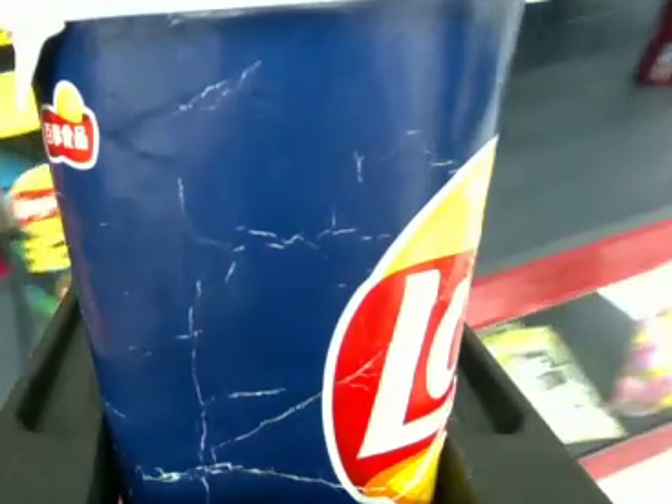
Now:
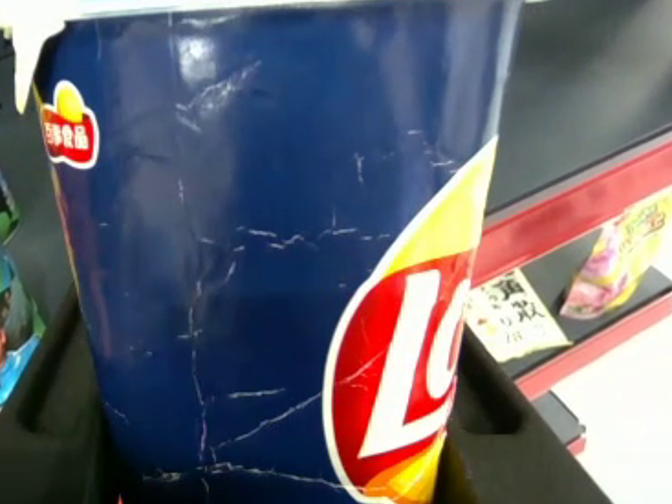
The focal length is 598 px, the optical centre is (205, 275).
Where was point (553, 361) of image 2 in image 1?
[601, 453]
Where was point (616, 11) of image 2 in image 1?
[637, 119]
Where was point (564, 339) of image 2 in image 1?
[613, 431]
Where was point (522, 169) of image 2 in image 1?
[542, 230]
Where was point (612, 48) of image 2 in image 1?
[631, 146]
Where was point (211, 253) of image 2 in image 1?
moved
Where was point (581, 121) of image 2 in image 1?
[598, 198]
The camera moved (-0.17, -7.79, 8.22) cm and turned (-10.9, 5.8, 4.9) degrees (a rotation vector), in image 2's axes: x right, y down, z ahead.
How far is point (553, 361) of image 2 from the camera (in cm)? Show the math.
In image 1: (601, 453)
Lens distortion: small
With the camera's turn undone = (601, 453) rotated by (10.9, -5.8, -4.9) degrees = (516, 299)
Disparity in y = 299 − 361 = -62 px
Pixels from centre = 299 − 275 = 24 px
Depth = (focal length × move down − pixels from centre × move ahead) / disparity = (598 × (-7.79) − 24 × 8.22) / (-62) = (-4658.42 − 197.28) / (-62) = -4855.7 / (-62) = 78.3 cm
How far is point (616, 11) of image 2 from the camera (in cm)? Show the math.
In image 1: (637, 119)
Lens distortion: small
With the camera's turn undone = (637, 119) rotated by (10.9, -5.8, -4.9) degrees = (559, -31)
Disparity in x = 559 − 616 = -57 px
Pixels from centre = 559 − 205 = 354 px
Depth = (focal length × move right − pixels from centre × move ahead) / disparity = (598 × (-0.17) − 354 × 8.22) / (-57) = (-101.66 − 2909.88) / (-57) = -3011.54 / (-57) = 52.8 cm
